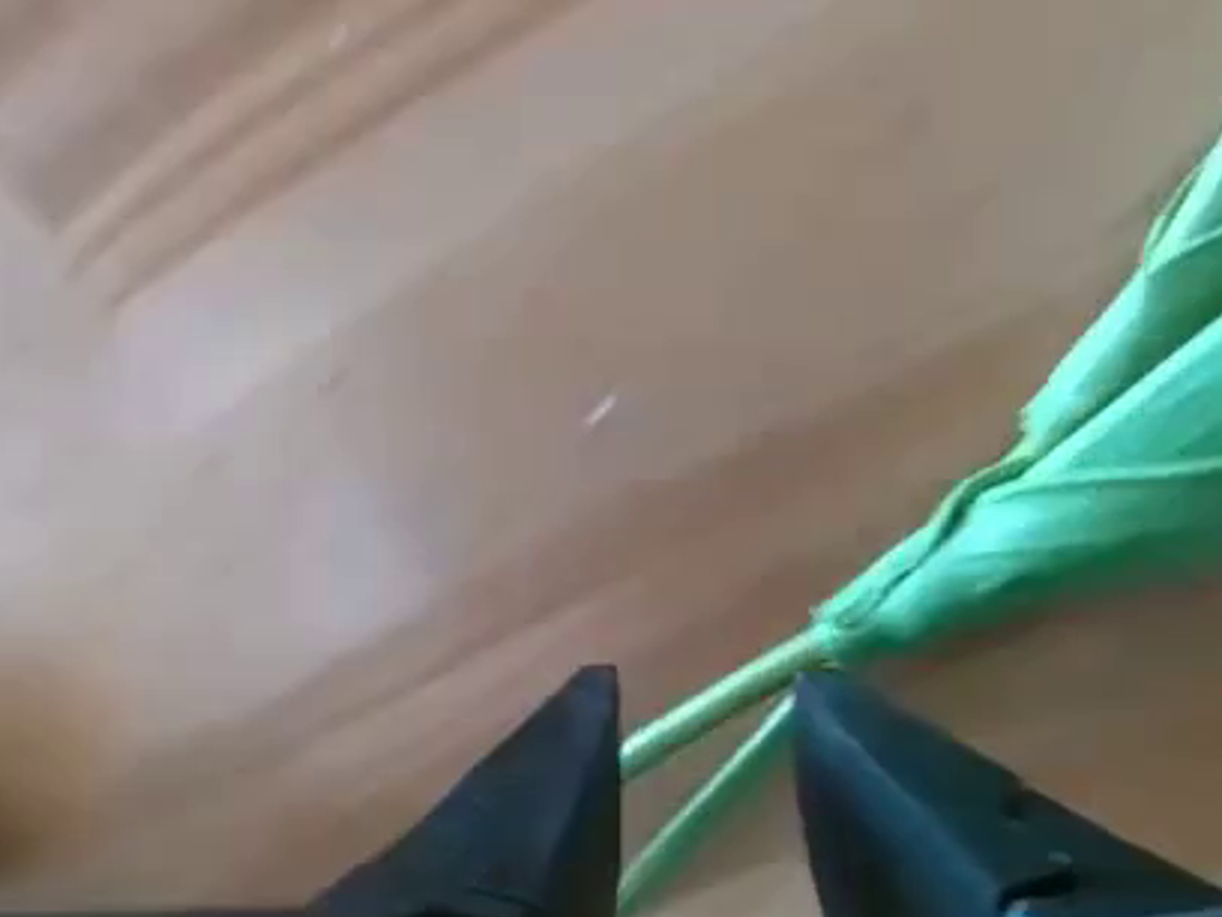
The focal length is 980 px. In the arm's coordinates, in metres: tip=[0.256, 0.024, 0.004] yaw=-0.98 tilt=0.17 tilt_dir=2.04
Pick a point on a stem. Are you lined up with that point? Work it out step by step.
Stem: pixel (732, 780)
Going straight down, the gripper lands at: (740, 647)
Gap right in the image ≈ 0.000 m
Gap up in the image ≈ -0.019 m
Image right, in the arm's axes = (cos(yaw), sin(yaw)) = (cos(-0.98), sin(-0.98)) = (0.557, -0.830)
Image up, in the arm's axes = (-sin(yaw), cos(yaw)) = (0.830, 0.557)
Move = gap right × image right + gap up × image up = 0.000 × (0.557, -0.830) + (-0.019) × (0.830, 0.557) = (-0.016, -0.011) m
Goal = tip + move = (0.256, 0.024) + (-0.016, -0.011) = (0.240, 0.013) m
Distance to move = √((-0.016)² + (-0.011)²) = 0.019 m
Lined up (within 0.02 m)? 0.019 < 0.02, so yes
